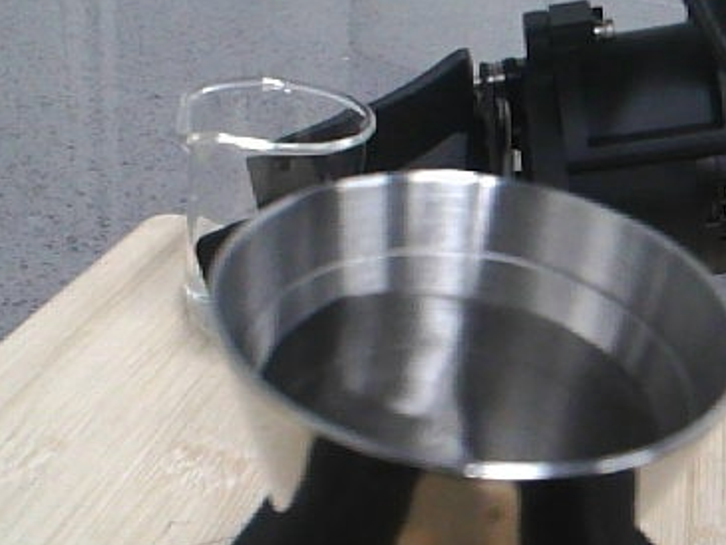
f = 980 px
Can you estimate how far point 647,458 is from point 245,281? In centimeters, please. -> 4.2 cm
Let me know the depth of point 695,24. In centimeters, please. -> 22.9 cm
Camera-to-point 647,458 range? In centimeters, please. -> 7.1 cm
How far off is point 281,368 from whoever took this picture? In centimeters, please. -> 10.2 cm
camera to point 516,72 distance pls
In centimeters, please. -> 24.4 cm
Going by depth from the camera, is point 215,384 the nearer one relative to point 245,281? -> no
